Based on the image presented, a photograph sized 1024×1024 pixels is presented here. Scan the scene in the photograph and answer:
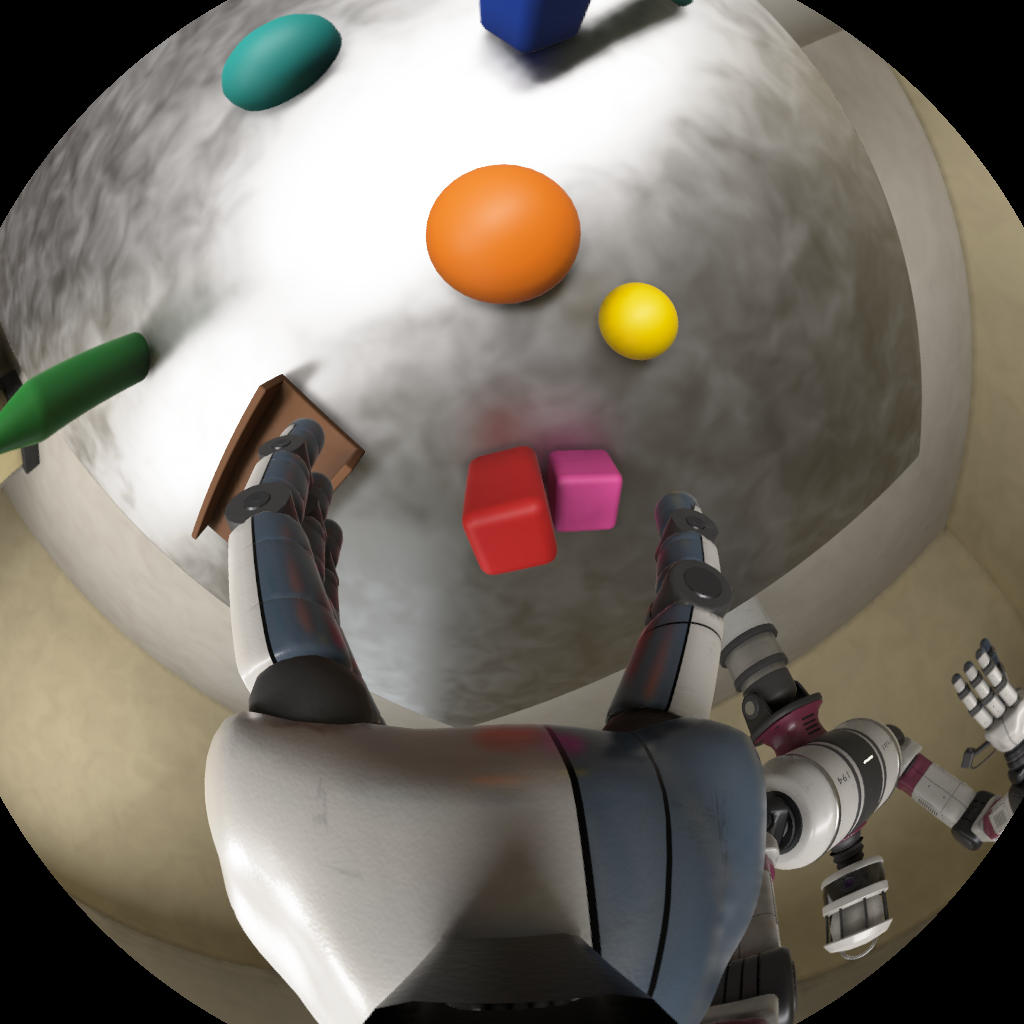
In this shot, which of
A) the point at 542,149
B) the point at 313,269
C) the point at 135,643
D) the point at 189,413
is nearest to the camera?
the point at 542,149

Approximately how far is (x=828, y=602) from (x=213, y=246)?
3.534 meters

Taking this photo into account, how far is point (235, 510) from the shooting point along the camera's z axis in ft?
0.205

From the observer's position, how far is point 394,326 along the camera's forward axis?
8.58 inches

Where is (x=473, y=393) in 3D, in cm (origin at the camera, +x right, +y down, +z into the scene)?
(-2.9, -8.8, 25.2)

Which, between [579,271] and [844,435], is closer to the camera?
[579,271]

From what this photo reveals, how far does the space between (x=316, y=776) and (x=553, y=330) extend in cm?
25.9

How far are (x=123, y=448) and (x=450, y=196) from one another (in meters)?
0.461

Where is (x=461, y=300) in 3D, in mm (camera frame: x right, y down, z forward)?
(-35, -145, 211)

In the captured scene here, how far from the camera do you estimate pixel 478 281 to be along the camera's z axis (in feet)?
0.577

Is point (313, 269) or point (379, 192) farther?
point (313, 269)

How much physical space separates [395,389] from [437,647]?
0.331 m

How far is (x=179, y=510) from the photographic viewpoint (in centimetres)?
29.3

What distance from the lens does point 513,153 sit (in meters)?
0.148

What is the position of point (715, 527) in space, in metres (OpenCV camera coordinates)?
(0.075, 0.006, 0.115)

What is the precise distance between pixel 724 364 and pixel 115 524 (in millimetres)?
3024

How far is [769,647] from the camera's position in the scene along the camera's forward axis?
0.594 meters

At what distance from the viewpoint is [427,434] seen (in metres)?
0.269

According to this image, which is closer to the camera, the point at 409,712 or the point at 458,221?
the point at 458,221

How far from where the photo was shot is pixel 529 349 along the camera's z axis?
0.234 meters

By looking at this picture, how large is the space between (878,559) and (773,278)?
3329 millimetres

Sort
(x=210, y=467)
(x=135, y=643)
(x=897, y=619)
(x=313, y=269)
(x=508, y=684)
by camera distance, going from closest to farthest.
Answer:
(x=313, y=269) → (x=210, y=467) → (x=508, y=684) → (x=897, y=619) → (x=135, y=643)

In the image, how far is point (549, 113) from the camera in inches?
4.99
